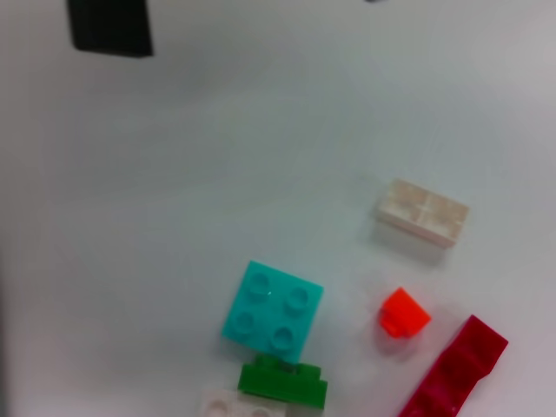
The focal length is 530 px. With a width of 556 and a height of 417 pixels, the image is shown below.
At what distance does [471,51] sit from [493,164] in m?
0.053

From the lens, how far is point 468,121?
0.222 metres

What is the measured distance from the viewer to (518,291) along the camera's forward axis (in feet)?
0.660

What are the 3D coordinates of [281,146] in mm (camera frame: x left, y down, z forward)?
(-4, -28, 227)

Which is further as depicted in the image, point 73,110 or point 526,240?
point 73,110

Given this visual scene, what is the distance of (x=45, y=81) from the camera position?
24.6cm

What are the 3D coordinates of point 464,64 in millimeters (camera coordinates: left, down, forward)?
(-83, -63, 230)

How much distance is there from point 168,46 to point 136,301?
0.383ft

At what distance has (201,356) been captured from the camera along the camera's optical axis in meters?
0.204

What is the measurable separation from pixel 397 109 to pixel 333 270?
7.5 centimetres

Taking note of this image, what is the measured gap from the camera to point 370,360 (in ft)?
0.652

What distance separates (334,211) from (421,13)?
0.101 meters

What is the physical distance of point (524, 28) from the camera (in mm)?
232

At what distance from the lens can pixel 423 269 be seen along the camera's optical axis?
207 mm

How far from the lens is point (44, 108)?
24.2 cm

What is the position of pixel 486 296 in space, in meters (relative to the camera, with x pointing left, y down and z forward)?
(-0.081, 0.032, 0.202)

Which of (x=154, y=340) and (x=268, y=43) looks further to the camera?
(x=268, y=43)

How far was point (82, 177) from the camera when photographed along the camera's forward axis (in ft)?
0.756

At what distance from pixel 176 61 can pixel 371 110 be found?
0.091m

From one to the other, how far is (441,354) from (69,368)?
141 mm
